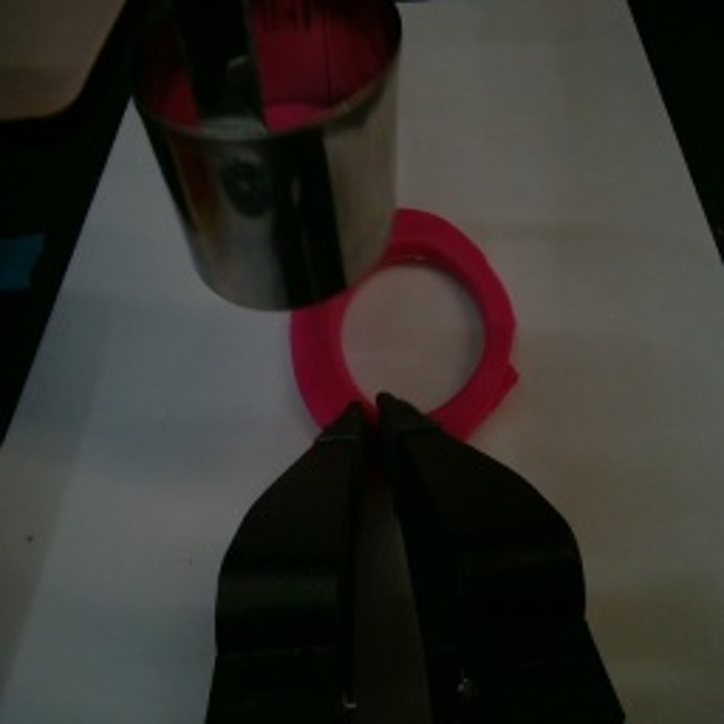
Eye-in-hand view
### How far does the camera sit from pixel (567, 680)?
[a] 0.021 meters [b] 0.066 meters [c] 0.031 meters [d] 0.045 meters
b

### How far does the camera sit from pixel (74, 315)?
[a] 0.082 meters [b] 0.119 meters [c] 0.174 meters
c

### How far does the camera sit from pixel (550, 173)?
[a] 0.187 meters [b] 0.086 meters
a

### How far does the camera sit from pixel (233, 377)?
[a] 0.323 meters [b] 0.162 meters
b

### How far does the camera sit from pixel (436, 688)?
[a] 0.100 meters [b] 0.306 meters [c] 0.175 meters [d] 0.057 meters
a

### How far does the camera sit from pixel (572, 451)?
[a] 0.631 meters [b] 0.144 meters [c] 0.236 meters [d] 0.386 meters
b

